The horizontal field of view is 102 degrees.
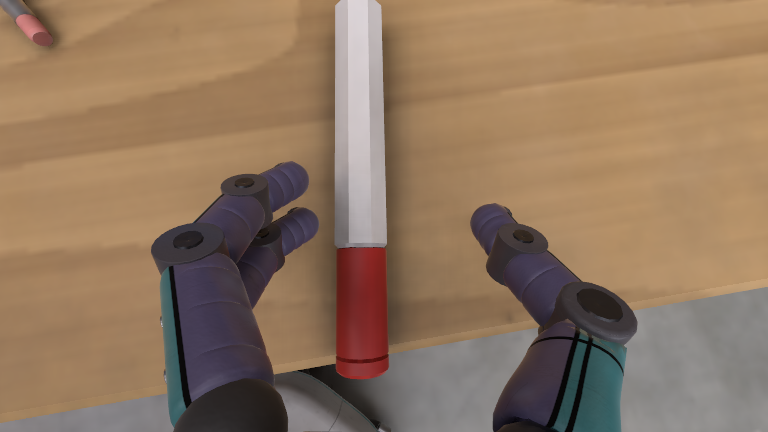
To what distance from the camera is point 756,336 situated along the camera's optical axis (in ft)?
3.26

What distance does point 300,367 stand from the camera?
11.5 cm

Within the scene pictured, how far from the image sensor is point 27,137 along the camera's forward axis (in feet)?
0.41

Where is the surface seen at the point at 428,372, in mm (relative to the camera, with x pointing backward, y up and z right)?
(-958, -476, 135)

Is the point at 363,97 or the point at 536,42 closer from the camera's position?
the point at 363,97

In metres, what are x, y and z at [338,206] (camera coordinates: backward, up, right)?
(-0.108, 0.003, -0.016)

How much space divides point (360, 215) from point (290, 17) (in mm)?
96

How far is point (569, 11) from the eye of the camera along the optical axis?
138mm

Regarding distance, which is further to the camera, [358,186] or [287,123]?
[287,123]

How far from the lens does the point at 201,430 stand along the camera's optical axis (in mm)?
33

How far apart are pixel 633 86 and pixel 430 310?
0.13 metres

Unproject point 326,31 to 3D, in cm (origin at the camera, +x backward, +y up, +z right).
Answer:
(-13.4, 7.9, -2.4)

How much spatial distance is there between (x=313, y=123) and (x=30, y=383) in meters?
0.14

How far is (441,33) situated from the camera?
0.444 ft

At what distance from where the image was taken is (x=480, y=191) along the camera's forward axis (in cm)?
12.4

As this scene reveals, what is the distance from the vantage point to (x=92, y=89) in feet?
0.42

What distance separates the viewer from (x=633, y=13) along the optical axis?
13.9 centimetres

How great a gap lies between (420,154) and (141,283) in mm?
115

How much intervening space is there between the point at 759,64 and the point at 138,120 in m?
0.26

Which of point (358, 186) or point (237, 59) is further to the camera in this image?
point (237, 59)

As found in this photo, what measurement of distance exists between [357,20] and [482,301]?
0.11 metres
